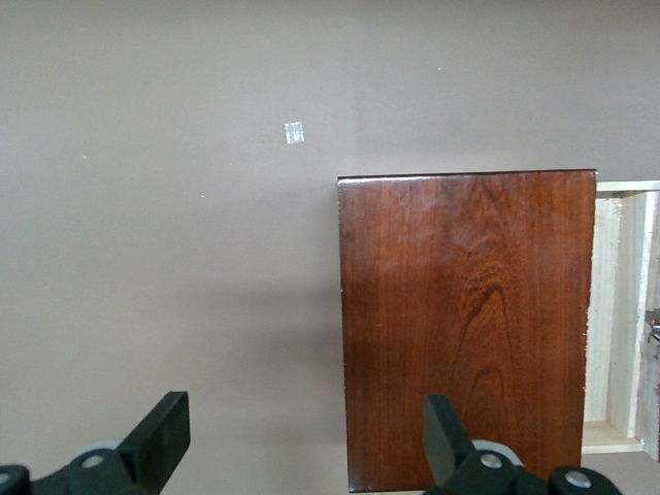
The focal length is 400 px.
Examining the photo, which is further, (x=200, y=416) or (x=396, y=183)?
(x=200, y=416)

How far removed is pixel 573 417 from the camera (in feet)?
1.395

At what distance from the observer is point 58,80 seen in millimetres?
569

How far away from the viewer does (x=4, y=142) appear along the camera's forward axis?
1.905 feet

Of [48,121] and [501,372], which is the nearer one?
[501,372]

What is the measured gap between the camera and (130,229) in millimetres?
600

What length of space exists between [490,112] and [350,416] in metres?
0.461

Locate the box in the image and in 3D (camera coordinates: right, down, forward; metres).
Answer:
(469, 321), at (0.140, 0.071, 0.409)

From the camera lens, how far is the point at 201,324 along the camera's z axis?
0.622 m

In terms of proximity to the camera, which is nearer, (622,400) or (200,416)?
(622,400)

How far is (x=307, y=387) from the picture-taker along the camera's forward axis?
2.093 feet

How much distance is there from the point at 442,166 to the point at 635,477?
61.6 centimetres

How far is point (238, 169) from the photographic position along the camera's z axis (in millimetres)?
589

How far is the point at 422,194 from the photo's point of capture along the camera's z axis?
0.389 meters

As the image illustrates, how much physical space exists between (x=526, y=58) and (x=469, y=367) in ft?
1.475

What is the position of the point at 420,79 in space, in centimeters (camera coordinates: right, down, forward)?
(12.5, -24.8, 57.3)

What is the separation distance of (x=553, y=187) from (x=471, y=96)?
0.815 feet

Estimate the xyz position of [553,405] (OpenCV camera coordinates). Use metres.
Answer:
(0.235, 0.164, 0.423)
